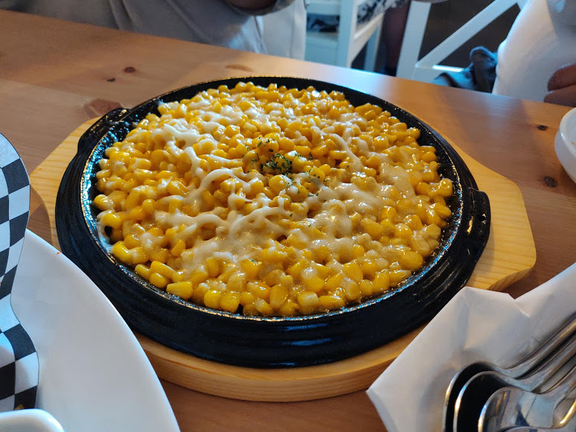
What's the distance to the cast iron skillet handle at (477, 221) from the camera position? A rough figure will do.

The camera is 34 centimetres from the cast iron skillet handle at (477, 221).

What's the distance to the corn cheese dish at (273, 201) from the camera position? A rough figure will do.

The camera is 34 centimetres from the corn cheese dish at (273, 201).

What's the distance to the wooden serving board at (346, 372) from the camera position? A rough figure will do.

The camera is 27 centimetres from the wooden serving board at (346, 372).

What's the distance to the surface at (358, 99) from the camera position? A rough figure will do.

The camera is 44 centimetres from the surface at (358, 99).

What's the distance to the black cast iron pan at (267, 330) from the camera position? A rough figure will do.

The camera is 27 centimetres from the black cast iron pan at (267, 330).

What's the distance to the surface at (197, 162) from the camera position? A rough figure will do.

The camera is 35 centimetres from the surface at (197, 162).

